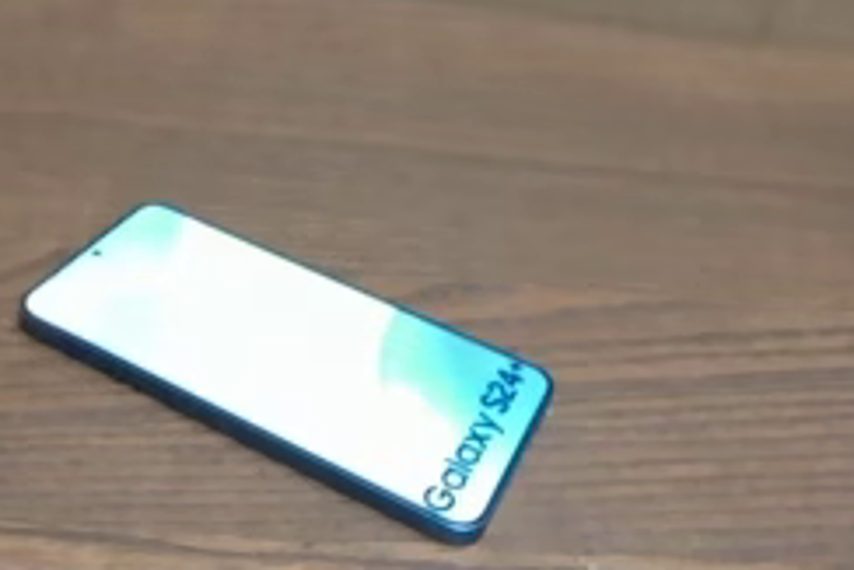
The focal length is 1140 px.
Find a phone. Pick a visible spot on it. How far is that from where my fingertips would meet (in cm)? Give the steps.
Where the fingertips would meet: at (356, 533), depth ≈ 9.5 cm
Phone: at (376, 396), depth ≈ 34.2 cm
Ahead = object depth - fingertip depth = 34.2 - 9.5 = 24.7 cm
Right of the fingertips ≈ 0.4 cm
Down from the fingertips ≈ 4.6 cm
Distance = √(ahead² + right² + down²) = √(24.7² + 0.4² + 4.6²) = 25.1 cm
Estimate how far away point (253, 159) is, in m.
0.47
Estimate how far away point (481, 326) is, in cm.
39.2
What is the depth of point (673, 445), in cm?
35.7
